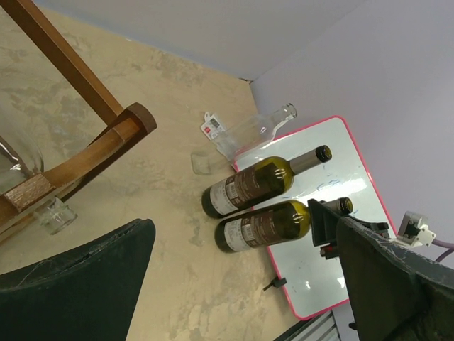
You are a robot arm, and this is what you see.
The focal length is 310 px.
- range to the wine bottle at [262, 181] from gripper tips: 40 centimeters
